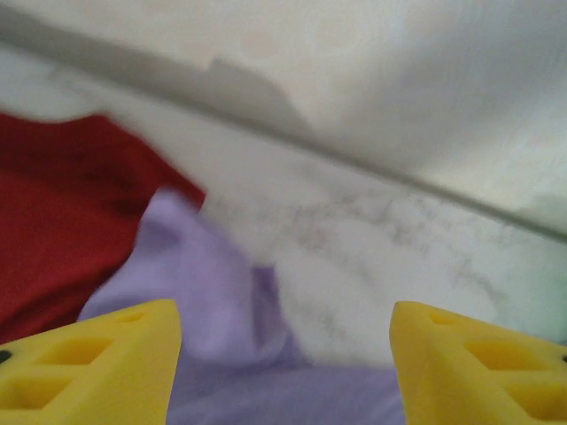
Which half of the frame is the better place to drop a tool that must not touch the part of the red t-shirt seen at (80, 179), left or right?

right

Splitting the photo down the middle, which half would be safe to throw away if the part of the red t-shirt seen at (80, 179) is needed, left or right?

right

